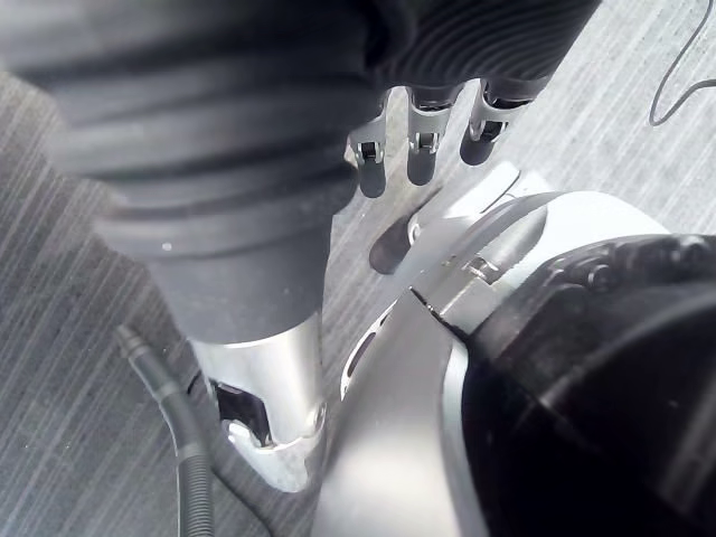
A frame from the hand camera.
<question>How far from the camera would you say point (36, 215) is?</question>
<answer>~0.64 metres</answer>
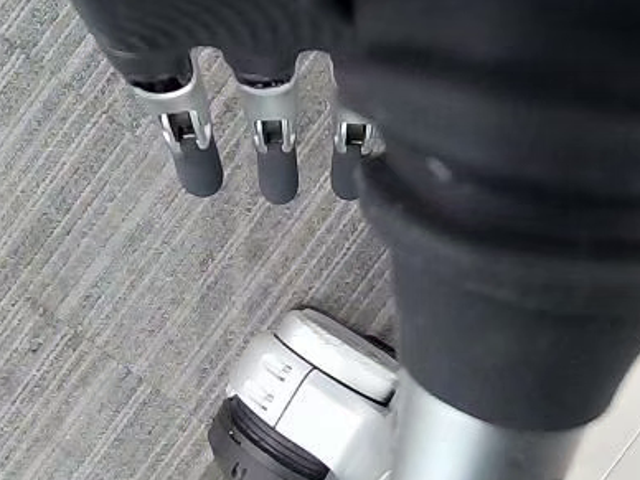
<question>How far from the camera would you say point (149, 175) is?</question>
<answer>~0.61 metres</answer>
